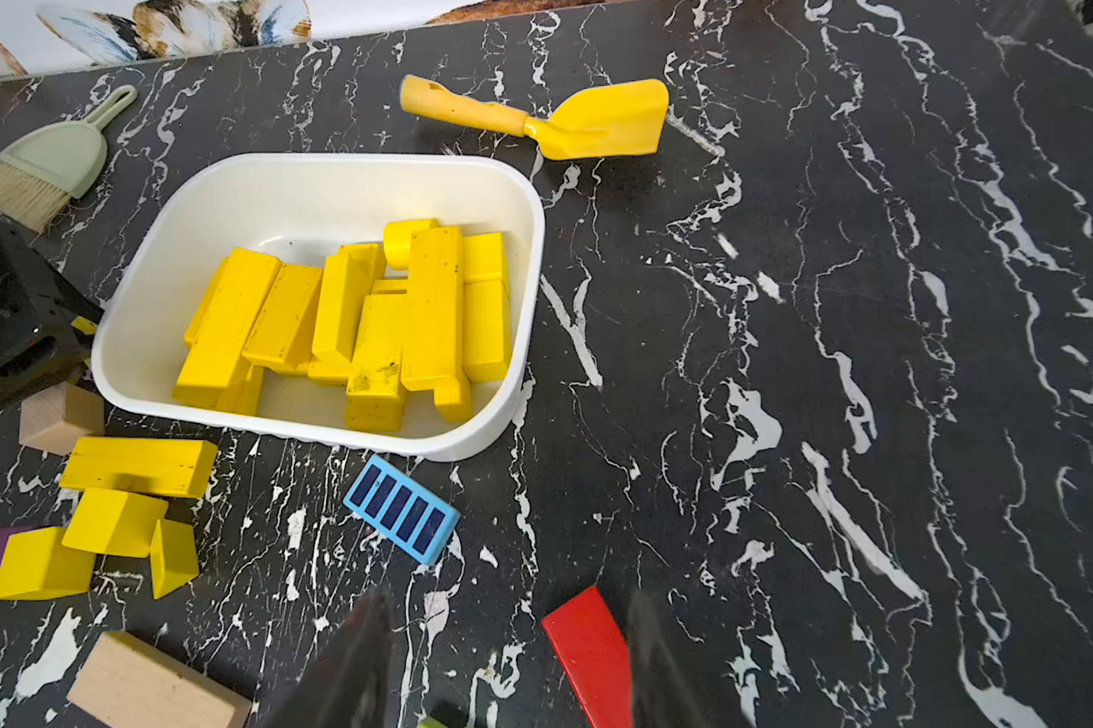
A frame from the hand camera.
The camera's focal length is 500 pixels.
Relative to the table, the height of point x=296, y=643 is 0 cm.
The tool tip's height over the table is 17 cm.
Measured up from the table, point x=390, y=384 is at 3 cm.
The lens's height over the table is 27 cm.
